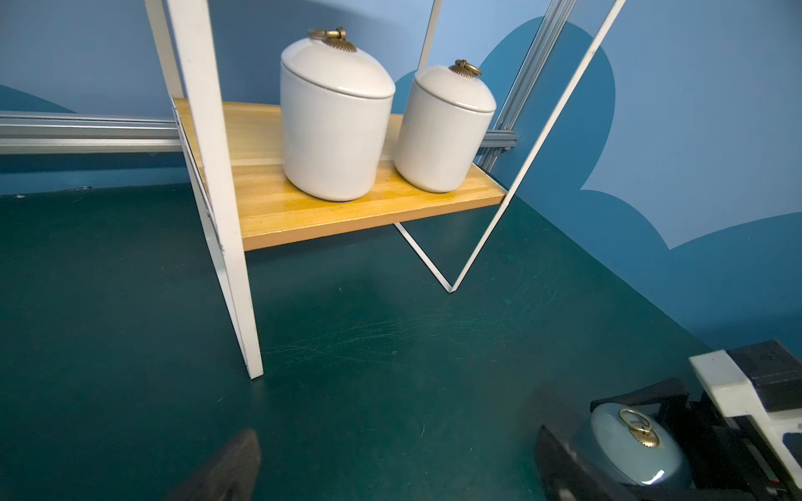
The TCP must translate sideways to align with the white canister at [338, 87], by 1.3 inches to the left.
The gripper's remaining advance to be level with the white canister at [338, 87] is 5.0 inches.
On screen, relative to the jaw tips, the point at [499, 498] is lower.
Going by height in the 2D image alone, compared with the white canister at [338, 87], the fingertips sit lower.
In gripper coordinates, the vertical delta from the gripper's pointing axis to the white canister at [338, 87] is 4.1 inches up.
